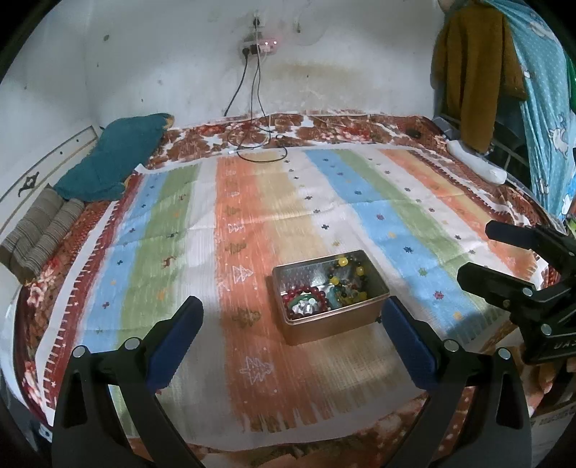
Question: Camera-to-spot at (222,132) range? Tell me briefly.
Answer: About 90.9 cm from the camera.

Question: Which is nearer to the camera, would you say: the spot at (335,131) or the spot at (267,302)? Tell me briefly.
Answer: the spot at (267,302)

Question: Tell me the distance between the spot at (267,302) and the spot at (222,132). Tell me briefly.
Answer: Around 87.6 cm.

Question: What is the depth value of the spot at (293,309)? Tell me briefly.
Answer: Estimated at 31.8 cm.

